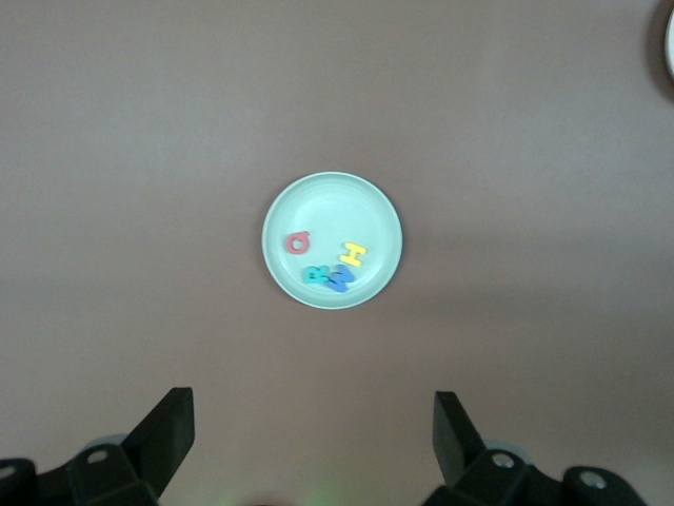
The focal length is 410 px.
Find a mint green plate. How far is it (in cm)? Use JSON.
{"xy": [340, 210], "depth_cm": 60.2}
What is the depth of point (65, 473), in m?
0.102
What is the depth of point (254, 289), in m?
0.622
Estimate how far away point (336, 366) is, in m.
0.650
